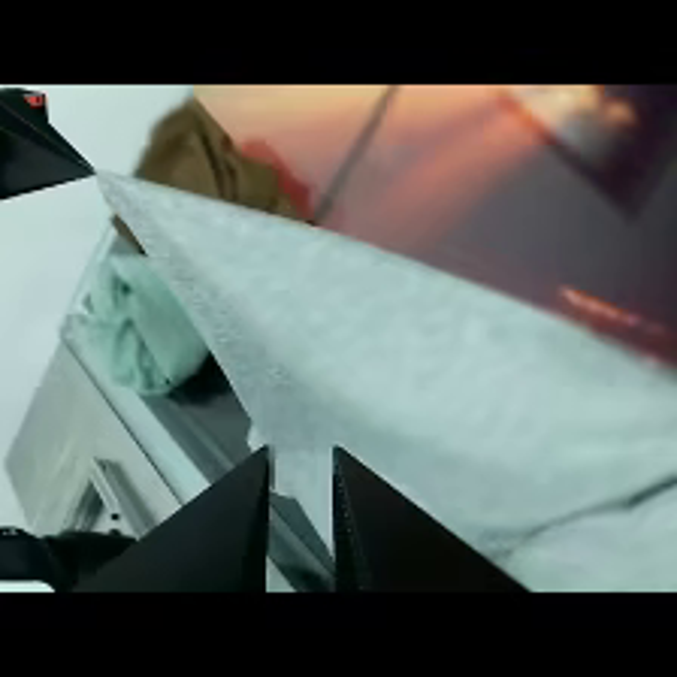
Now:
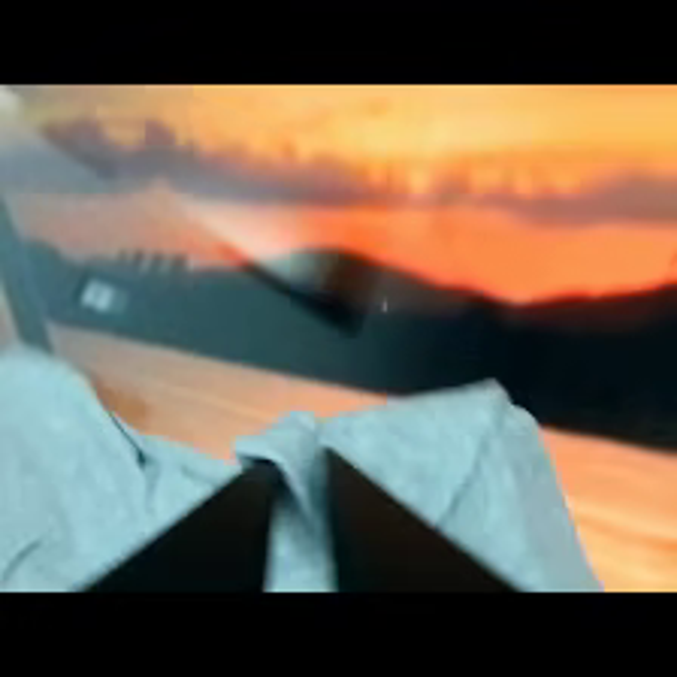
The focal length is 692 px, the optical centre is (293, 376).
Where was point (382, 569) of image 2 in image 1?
on the gripper
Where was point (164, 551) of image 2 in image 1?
on the gripper
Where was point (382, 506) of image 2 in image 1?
on the gripper
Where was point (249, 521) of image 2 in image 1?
on the gripper
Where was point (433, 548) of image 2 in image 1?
on the gripper
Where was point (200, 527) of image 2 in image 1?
on the gripper
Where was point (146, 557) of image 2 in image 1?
on the gripper
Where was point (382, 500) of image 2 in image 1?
on the gripper
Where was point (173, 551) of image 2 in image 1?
on the gripper
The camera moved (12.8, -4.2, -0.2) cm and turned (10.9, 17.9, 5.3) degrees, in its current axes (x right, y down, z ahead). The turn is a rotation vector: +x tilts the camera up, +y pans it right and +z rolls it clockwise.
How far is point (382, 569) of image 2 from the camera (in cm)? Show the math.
In image 1: it moves with the camera, so can't triangulate
Depth ≈ 12.9 cm
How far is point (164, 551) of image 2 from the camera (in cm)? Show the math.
In image 1: it moves with the camera, so can't triangulate
Depth ≈ 13.1 cm
